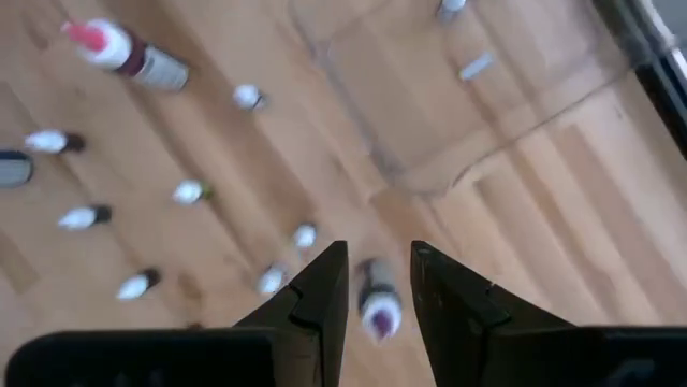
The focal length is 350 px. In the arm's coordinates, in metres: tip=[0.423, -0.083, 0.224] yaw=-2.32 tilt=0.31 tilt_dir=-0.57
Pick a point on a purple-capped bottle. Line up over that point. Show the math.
Purple-capped bottle: at (378, 306)
Spot straight below the gripper: (371, 200)
Error right in the picture ~ 0.005 m
Error up in the picture ~ -0.070 m
Picture right, in the arm's axes = (cos(yaw), sin(yaw)) = (cos(-2.32), sin(-2.32)) = (-0.681, -0.732)
Picture up, in the arm's axes = (-sin(yaw), cos(yaw)) = (0.732, -0.681)
Move = error right * picture right + error up * picture up = 0.005 * (-0.681, -0.732) + (-0.070) * (0.732, -0.681) = (-0.055, 0.044) m
Target = tip + move = (0.423, -0.083) + (-0.055, 0.044) = (0.368, -0.039) m
Length of the move = sqrt((-0.055)**2 + 0.044**2) = 0.070 m
Lined up before the move (within 0.02 m)? 0.070 >= 0.02, so no
